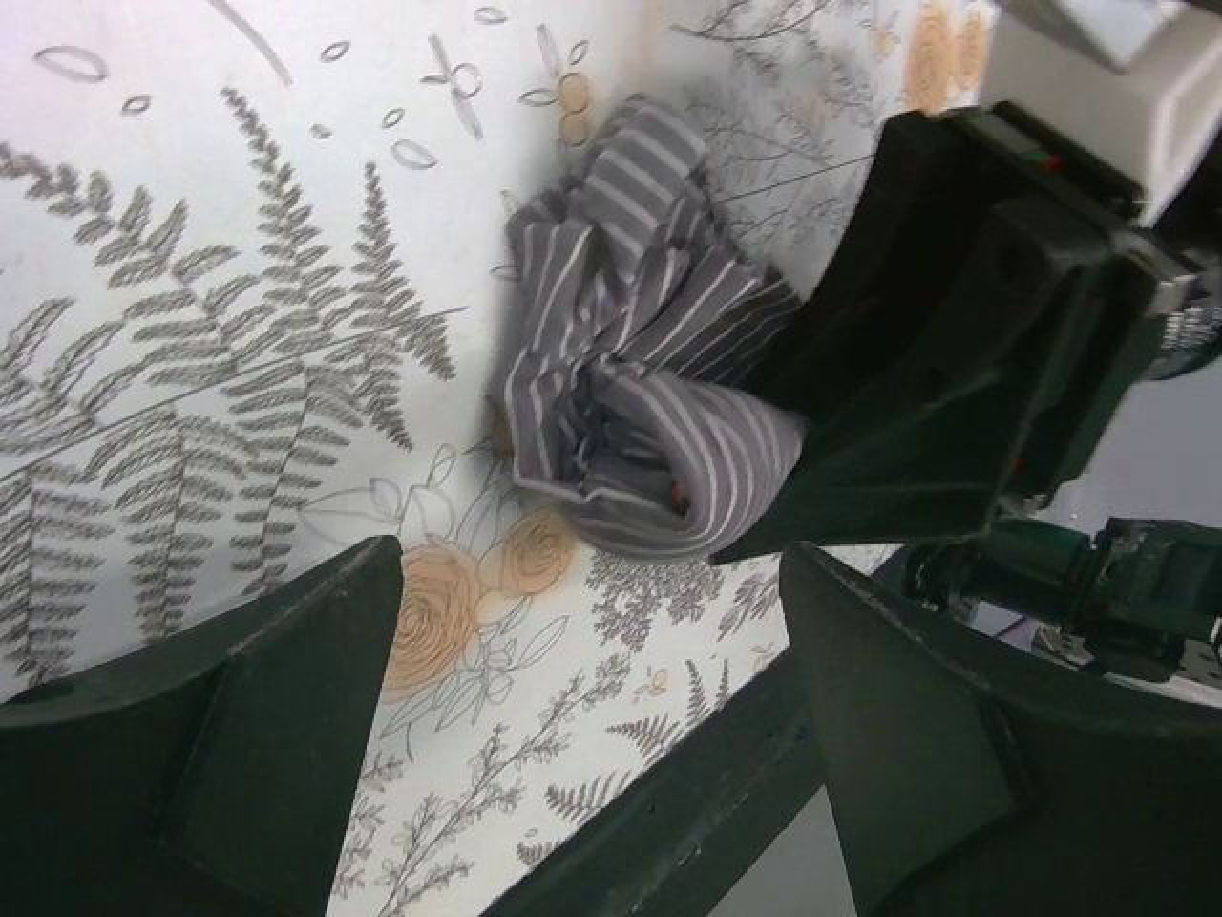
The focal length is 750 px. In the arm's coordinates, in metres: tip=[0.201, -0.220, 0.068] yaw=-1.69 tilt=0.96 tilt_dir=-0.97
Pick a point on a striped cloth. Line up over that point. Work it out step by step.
Striped cloth: at (646, 314)
Going straight down, the gripper lands at: (439, 496)
Offset right in the image ≈ 0.054 m
Offset up in the image ≈ 0.042 m
Image right, in the arm's axes = (cos(yaw), sin(yaw)) = (cos(-1.69), sin(-1.69)) = (-0.119, -0.993)
Image up, in the arm's axes = (-sin(yaw), cos(yaw)) = (0.993, -0.119)
Move = offset right × image right + offset up × image up = 0.054 × (-0.119, -0.993) + 0.042 × (0.993, -0.119) = (0.035, -0.059) m
New position = tip + move = (0.201, -0.220) + (0.035, -0.059) = (0.236, -0.279) m
Length of the move = √(0.035² + (-0.059)²) = 0.069 m
Lined up already (within 0.02 m)? 0.069 ≥ 0.02, so no
